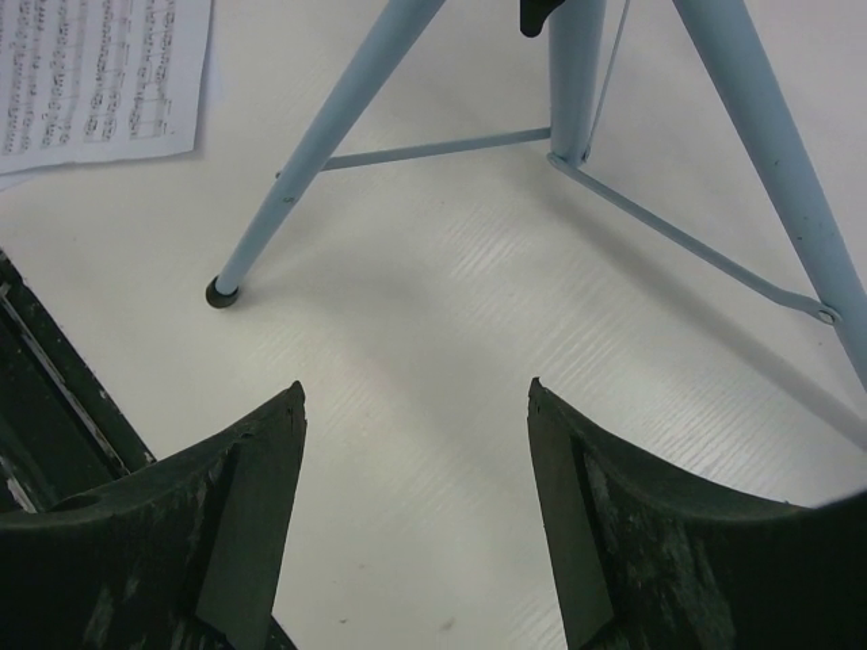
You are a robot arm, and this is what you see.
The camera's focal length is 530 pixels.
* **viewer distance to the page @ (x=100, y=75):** 42.6 centimeters
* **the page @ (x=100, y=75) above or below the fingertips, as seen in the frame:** Above
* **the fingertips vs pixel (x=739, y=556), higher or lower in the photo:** Higher
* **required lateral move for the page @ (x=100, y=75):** Left
